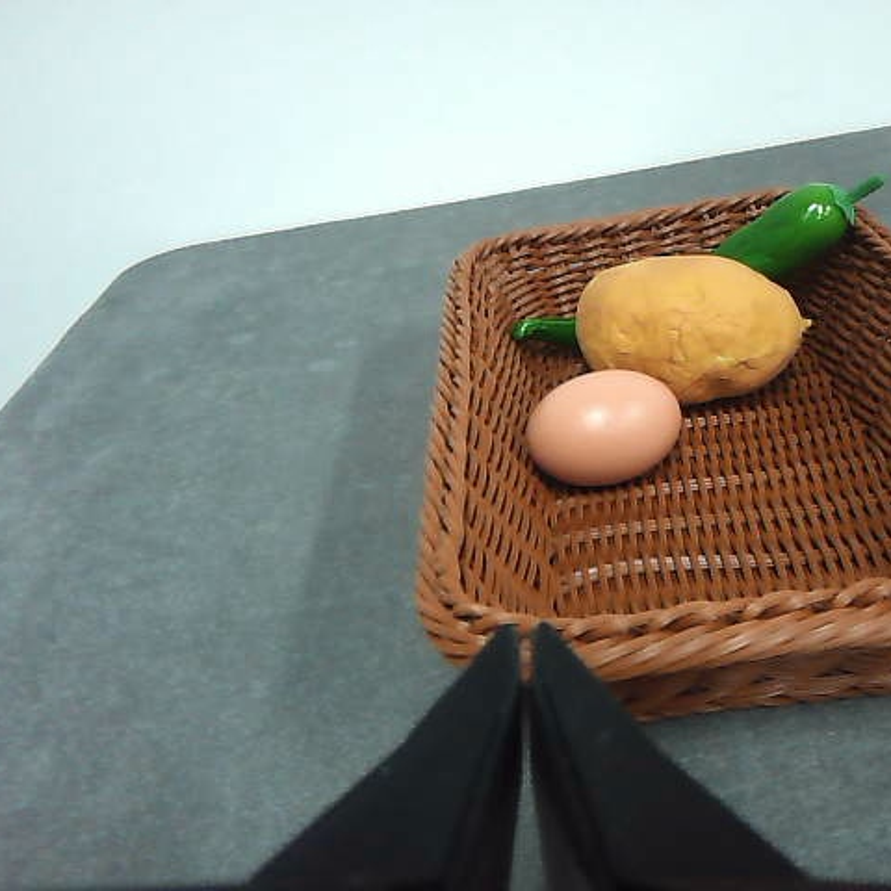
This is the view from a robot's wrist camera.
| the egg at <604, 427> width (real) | 0.06 m |
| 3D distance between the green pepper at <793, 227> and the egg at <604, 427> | 0.15 m |
